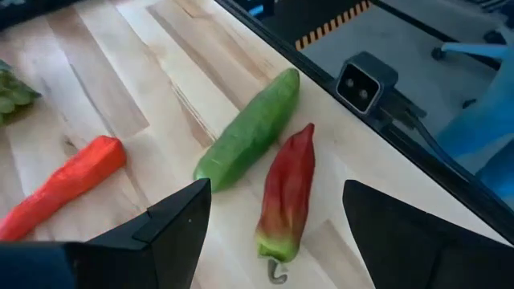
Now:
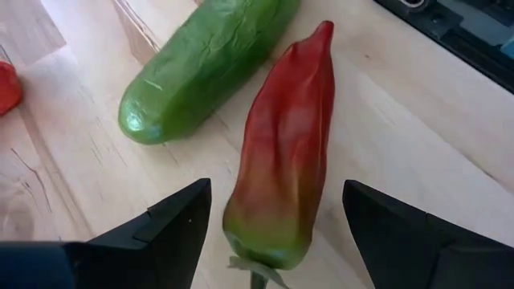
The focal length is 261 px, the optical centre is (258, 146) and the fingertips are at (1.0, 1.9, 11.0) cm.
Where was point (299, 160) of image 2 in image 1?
[293, 206]
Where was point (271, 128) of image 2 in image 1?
[278, 188]
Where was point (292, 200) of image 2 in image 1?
[289, 226]
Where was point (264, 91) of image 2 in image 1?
[274, 165]
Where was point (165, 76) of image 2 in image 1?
[221, 157]
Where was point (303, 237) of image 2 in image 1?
[295, 245]
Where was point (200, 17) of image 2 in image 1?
[239, 122]
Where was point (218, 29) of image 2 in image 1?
[250, 130]
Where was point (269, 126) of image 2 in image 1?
[277, 187]
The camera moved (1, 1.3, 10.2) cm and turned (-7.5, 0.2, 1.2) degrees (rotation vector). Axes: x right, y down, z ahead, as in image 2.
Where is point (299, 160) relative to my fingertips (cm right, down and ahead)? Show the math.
Match in image 1: (293, 206)
Lens distortion: small
With the camera's turn undone = (293, 206) rotated by (7.5, -0.2, -1.2) degrees = (292, 170)
Disparity in y = 170 - 160 = 10 px
Pixels from centre = 170 - 146 = 24 px
Depth = (focal length · move down - pixels from centre · move ahead) / disparity = (261 · 1.3 - 24 · 10.2) / 10 = (339.3 - 244.8) / 10 = 94.5 / 10 = 9.4 cm
Right of the camera = (x - centre x) · depth / focal length = (299 - 258) · 9.4 / 261 = 1.5 cm
Down from the camera = (y - centre y) · depth / focal length = (160 - 146) · 9.4 / 261 = 0.5 cm
From the fingertips = (right, down, depth) - fingertips = (1.5, 0.5, 9.4) - (1.0, 1.9, 11.0) = (0.5, -1.4, -1.6) cm
Between the fingers? no
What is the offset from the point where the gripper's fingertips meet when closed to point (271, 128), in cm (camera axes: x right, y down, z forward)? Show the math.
Match in image 1: (278, 188)
Lens distortion: small
With the camera's turn undone = (278, 188) rotated by (7.5, -0.2, -1.2) degrees = (277, 153)
Disparity in y = 153 - 128 = 25 px
Pixels from centre = 153 - 146 = 7 px
Depth = (focal length · move down - pixels from centre · move ahead) / disparity = (261 · 1.3 - 7 · 10.2) / 25 = (339.3 - 71.4) / 25 = 267.9 / 25 = 10.7 cm
Right of the camera = (x - centre x) · depth / focal length = (271 - 258) · 10.7 / 261 = 0.5 cm
Down from the camera = (y - centre y) · depth / focal length = (128 - 146) · 10.7 / 261 = -0.7 cm
From the fingertips = (right, down, depth) - fingertips = (0.5, -0.7, 10.7) - (1.0, 1.9, 11.0) = (-0.5, -2.6, -0.3) cm
Between the fingers? no
